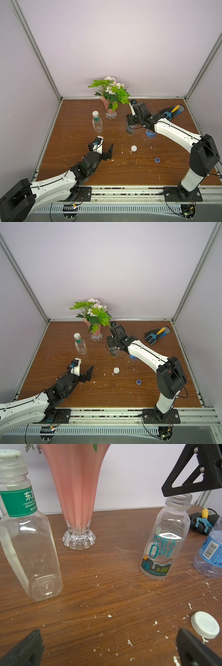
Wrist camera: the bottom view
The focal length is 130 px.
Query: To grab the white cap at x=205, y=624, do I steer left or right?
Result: Right
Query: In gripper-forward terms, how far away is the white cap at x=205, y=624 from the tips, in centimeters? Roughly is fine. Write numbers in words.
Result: Nine centimetres
